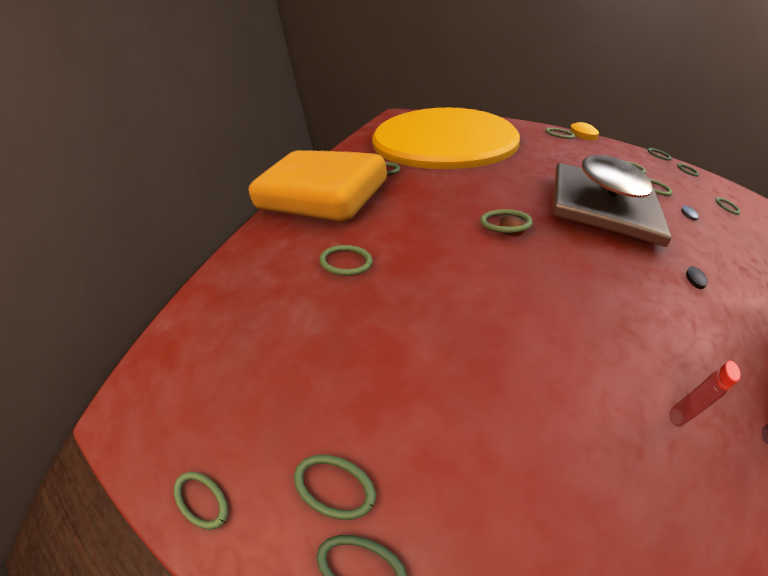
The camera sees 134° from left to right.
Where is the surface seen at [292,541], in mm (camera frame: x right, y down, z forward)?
(-71, 198, 196)

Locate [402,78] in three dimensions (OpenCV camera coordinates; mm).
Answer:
(108, -1218, 1640)

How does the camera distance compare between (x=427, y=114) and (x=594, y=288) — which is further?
(x=427, y=114)

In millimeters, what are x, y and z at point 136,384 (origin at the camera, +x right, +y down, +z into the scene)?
(-303, 118, 310)

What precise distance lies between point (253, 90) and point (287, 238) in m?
1.774

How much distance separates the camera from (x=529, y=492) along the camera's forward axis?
20.1cm

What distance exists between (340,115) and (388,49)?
605mm

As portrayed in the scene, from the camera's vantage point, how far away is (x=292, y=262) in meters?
0.416

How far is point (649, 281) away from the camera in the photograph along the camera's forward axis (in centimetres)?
31.3

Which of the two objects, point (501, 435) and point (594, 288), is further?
point (594, 288)

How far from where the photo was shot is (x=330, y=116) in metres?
2.043

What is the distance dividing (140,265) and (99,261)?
23.9cm

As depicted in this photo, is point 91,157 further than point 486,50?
No

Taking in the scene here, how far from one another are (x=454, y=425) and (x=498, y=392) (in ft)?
0.161

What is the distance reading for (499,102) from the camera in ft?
4.947

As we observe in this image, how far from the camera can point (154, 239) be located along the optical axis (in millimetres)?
1381

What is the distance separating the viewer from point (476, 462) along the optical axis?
8.89 inches

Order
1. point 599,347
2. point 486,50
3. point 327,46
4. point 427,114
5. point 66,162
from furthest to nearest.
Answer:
point 327,46
point 486,50
point 66,162
point 427,114
point 599,347

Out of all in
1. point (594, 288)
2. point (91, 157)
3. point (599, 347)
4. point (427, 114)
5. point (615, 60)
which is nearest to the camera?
point (599, 347)

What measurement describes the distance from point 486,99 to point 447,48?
0.354m

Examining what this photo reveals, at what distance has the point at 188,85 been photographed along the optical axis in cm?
125.7

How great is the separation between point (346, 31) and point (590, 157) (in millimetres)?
1823

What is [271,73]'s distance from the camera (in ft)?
5.617
